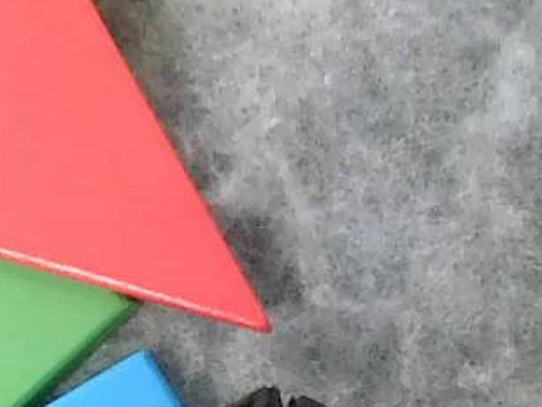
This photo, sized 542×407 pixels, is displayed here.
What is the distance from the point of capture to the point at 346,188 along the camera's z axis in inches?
5.40

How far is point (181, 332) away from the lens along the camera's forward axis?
134mm

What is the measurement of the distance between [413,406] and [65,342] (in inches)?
2.28

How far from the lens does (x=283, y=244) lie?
13.6 cm

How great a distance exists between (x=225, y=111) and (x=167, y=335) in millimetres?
40

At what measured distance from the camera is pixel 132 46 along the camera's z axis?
0.144 meters

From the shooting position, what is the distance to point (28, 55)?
0.132m

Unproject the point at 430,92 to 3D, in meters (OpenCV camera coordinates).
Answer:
(0.028, -0.019, 0.140)

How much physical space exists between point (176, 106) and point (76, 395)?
0.052 meters

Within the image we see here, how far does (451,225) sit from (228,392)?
47mm

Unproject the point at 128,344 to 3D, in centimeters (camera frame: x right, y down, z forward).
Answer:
(-2.4, 2.4, 13.4)

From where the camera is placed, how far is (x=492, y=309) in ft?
0.432

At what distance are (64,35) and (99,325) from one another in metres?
0.047

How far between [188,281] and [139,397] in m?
0.020

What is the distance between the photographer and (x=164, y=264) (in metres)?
0.124

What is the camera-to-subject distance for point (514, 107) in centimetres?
13.8

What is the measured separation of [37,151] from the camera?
0.422 feet

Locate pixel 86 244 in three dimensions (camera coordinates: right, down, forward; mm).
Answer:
(-28, 6, 125)
